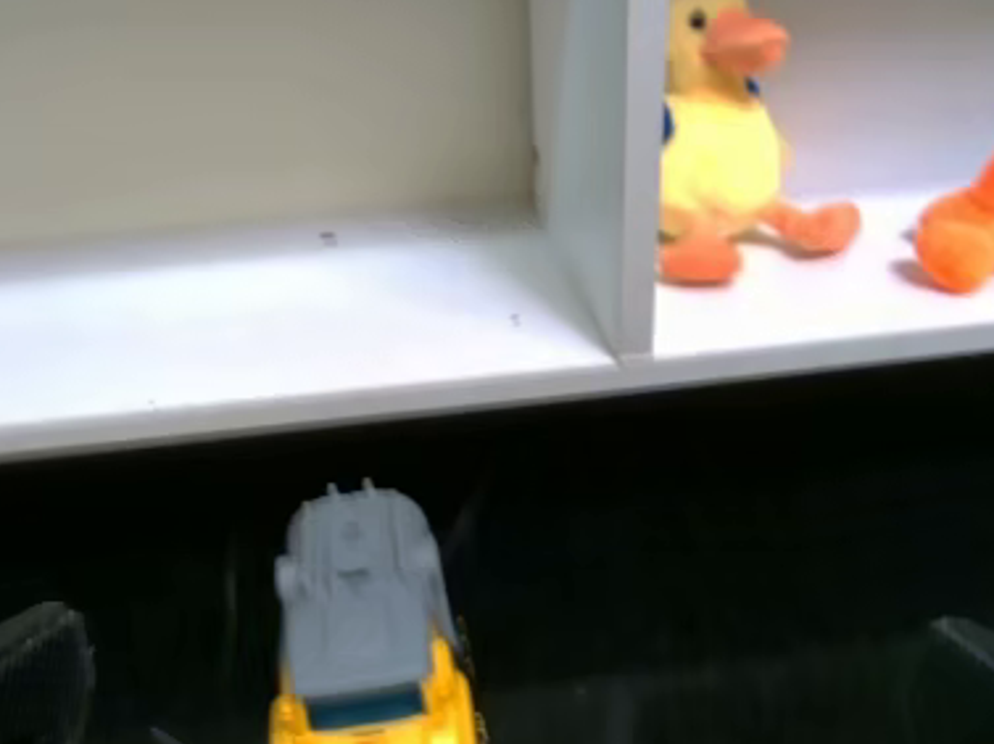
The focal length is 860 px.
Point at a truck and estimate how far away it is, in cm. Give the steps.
Position in the image: (378, 737)
Edge pixels: (279, 690), (460, 664)
Apparent size = sqrt((460 - 279)^2 + (690 - 664)^2) = 183 px
Physical size ≈ 5.2 cm
Depth = focal length * physical size / apparent size = 860 * 5.2 / 183 = 24.4 cm
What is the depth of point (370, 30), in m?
0.439
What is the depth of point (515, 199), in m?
0.486
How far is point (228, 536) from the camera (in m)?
0.382
